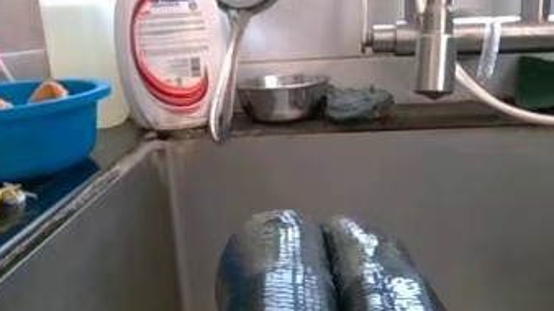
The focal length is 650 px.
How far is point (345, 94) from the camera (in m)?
0.579
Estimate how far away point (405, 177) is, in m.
0.574
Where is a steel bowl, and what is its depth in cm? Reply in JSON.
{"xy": [274, 97], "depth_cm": 56.7}
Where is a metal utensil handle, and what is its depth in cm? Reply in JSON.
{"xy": [220, 113], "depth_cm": 57.5}
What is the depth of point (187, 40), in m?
0.558
